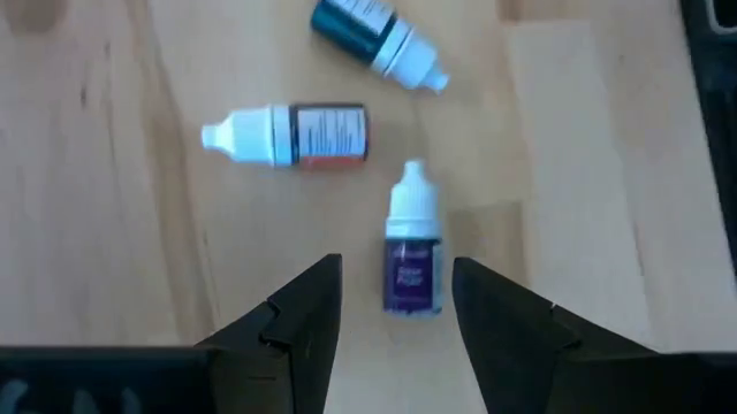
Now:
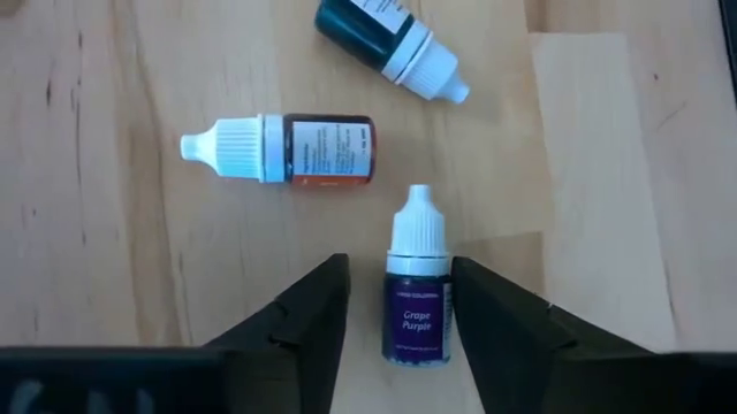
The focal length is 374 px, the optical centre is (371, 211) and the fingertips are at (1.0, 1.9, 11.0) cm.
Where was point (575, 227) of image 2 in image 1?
[548, 197]
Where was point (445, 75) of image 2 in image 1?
[425, 67]
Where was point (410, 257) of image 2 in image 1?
[406, 222]
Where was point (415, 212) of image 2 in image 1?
[410, 184]
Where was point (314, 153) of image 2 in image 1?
[317, 137]
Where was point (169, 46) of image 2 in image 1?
[183, 51]
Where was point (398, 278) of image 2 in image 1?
[395, 241]
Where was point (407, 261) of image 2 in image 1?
[403, 226]
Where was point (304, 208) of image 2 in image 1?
[311, 187]
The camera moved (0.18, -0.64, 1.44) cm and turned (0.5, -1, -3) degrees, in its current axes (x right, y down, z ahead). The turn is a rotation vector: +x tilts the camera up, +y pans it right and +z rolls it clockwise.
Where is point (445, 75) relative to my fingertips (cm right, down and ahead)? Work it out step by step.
In image 1: (425, 67)
Lens distortion: small
With the camera's turn undone = (425, 67) rotated by (-0.5, 1, 3) degrees = (439, 74)
Parallax in x = 439 - 445 = -6 px, too small to triangulate
Depth by eye: about 10.3 cm
Right of the camera = (x - centre x) * depth / focal length = (445 - 371) * 10.3 / 374 = 2.0 cm
Down from the camera = (y - centre y) * depth / focal length = (75 - 211) * 10.3 / 374 = -3.7 cm
Offset = (right, down, depth) - fingertips = (2.0, -3.7, 10.3) - (1.0, 1.9, 11.0) = (1.0, -5.6, -0.7) cm
Between the fingers? no
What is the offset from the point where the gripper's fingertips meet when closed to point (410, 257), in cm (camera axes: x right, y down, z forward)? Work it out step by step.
In image 1: (406, 222)
Lens distortion: small
With the camera's turn undone = (406, 222) rotated by (-0.5, 1, 3) degrees = (412, 227)
Parallax in y = 227 - 257 = -30 px
Pixels from centre = 227 - 211 = 16 px
Depth = (focal length * move down - pixels from centre * move ahead) / parallax = (374 * (-0.64) - 16 * 1.44) / (-30) = (-239.36 - 23.04) / (-30) = -262.4 / (-30) = 8.7 cm
Right of the camera = (x - centre x) * depth / focal length = (410 - 371) * 8.7 / 374 = 0.9 cm
Down from the camera = (y - centre y) * depth / focal length = (257 - 211) * 8.7 / 374 = 1.1 cm
Offset = (right, down, depth) - fingertips = (0.9, 1.1, 8.7) - (1.0, 1.9, 11.0) = (-0.1, -0.8, -2.3) cm
Between the fingers? maybe
